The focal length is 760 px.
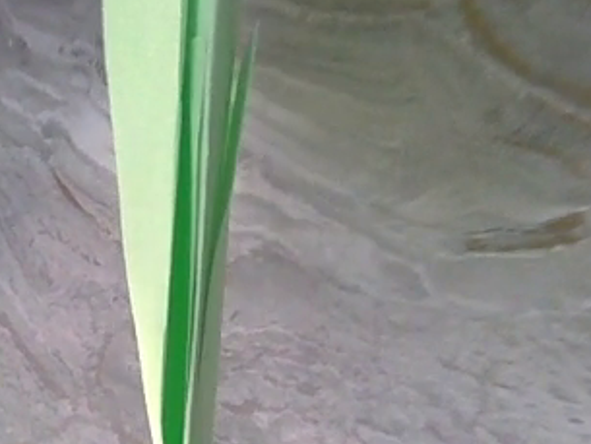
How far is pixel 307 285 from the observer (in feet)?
0.603

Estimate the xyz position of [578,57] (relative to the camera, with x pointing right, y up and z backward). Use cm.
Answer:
(5.2, 3.0, -15.1)

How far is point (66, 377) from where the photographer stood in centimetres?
23.3

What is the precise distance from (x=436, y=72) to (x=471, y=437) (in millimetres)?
76

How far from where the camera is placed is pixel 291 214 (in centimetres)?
18.6

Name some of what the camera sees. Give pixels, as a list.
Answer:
- folded layers (165, 74)

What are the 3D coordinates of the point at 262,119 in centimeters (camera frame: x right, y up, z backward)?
(-0.9, 2.5, -19.0)

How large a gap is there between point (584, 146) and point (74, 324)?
15.3 cm

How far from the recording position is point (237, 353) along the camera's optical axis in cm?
19.5

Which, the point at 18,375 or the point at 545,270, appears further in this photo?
the point at 18,375

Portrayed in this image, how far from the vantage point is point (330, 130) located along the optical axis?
180mm

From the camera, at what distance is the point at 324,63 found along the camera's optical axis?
180 mm

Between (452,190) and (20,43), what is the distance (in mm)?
155

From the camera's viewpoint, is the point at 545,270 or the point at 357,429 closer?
the point at 545,270

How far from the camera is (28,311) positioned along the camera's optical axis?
24.3 centimetres

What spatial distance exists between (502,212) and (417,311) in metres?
0.028

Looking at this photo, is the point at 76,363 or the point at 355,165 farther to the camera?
the point at 76,363

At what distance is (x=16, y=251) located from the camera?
246 millimetres
